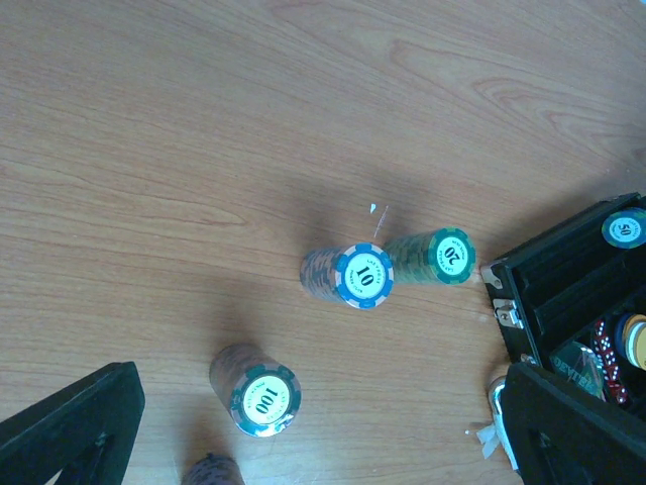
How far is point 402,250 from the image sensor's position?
0.962 ft

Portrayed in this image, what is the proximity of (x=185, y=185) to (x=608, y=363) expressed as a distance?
42.7 cm

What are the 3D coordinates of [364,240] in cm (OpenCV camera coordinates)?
(3.7, -0.3, 31.8)

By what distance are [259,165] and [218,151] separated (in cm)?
3.1

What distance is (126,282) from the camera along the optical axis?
25.2cm

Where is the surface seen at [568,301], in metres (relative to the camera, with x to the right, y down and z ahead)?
(0.235, 0.054, 0.368)

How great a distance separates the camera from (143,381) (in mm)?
252

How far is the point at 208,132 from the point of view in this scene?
27.6 cm

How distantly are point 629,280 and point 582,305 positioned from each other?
85 millimetres

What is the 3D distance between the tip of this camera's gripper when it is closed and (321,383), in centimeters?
21.4

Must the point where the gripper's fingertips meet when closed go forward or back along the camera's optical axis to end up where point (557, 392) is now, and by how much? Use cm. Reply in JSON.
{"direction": "back", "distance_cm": 2.1}

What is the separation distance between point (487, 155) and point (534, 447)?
33.6 centimetres

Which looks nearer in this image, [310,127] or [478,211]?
[310,127]

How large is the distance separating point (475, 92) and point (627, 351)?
0.31m

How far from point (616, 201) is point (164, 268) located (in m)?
0.43

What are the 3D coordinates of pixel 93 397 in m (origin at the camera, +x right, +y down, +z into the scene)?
(-0.044, 0.030, 0.076)

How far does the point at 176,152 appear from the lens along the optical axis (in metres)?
0.27

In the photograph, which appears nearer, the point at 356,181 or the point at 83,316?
the point at 83,316

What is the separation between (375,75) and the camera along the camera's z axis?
0.33 metres

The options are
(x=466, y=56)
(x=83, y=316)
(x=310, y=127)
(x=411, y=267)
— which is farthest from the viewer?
(x=466, y=56)

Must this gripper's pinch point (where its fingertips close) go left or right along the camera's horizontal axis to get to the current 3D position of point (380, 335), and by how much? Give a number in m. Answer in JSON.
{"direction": "right", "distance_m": 0.048}

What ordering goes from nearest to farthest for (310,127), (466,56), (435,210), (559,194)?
(310,127) → (435,210) → (466,56) → (559,194)

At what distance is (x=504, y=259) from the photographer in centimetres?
34.5

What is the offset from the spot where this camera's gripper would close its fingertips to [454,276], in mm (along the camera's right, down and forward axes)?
(90, -13, 169)

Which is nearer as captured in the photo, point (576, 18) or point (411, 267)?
point (411, 267)

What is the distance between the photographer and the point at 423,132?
34.6cm

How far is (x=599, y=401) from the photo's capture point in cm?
7.0
